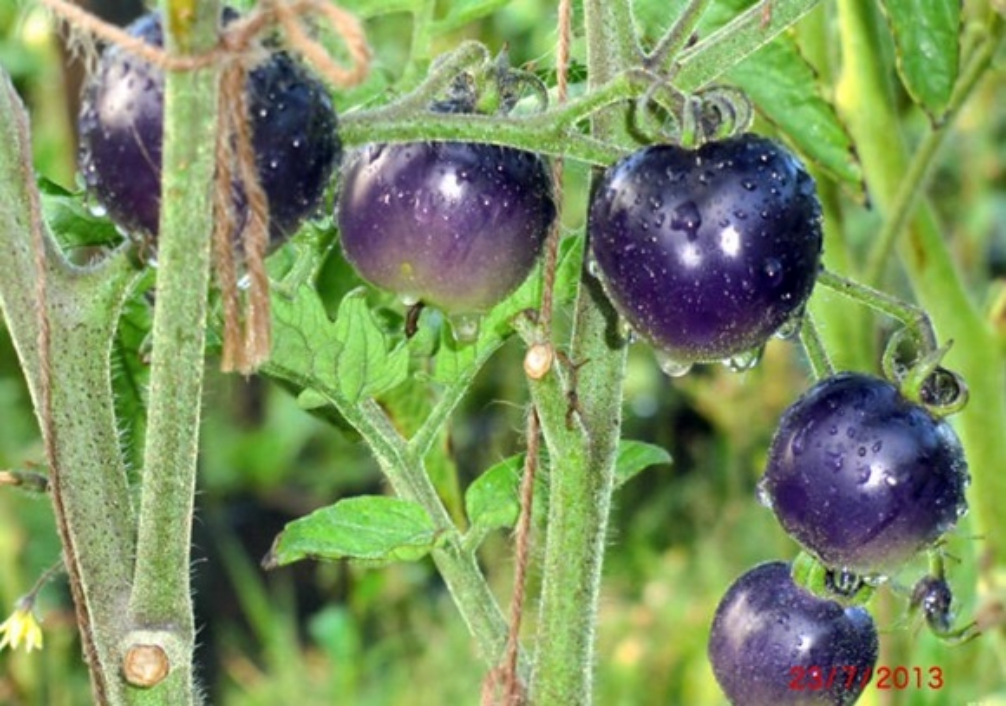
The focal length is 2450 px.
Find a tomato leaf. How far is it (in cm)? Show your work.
Position in the image: (358, 533)
Endpoints: (273, 545), (432, 524)
Apparent size = √((432 − 273)² + (545 − 524)²) = 160 px
Actual size ≈ 3.5 cm
Depth = focal length × actual size / apparent size = 2450 × 3.5 / 160 = 53.6 cm
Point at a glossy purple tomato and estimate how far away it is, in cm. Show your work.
Position in the image: (141, 134)
Endpoints: (78, 124), (339, 144)
Apparent size = √((339 − 78)² + (144 − 124)²) = 262 px
Actual size ≈ 4.6 cm
Depth = focal length × actual size / apparent size = 2450 × 4.6 / 262 = 43.0 cm
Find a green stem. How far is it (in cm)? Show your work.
Position in the image: (424, 495)
Endpoints: (274, 363), (524, 668)
Apparent size = √((524 − 274)² + (668 − 363)²) = 394 px
Actual size ≈ 8.5 cm
Depth = focal length × actual size / apparent size = 2450 × 8.5 / 394 = 52.9 cm
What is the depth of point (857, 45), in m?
0.687
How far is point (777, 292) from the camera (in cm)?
45.9
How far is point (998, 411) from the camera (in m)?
0.700
